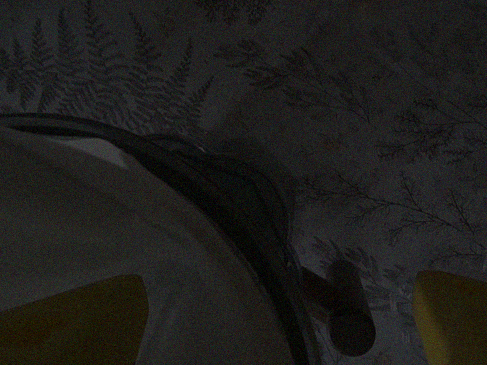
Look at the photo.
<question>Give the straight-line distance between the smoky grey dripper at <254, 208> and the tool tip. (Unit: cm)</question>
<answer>Around 4.5 cm to the smoky grey dripper at <254, 208>.</answer>
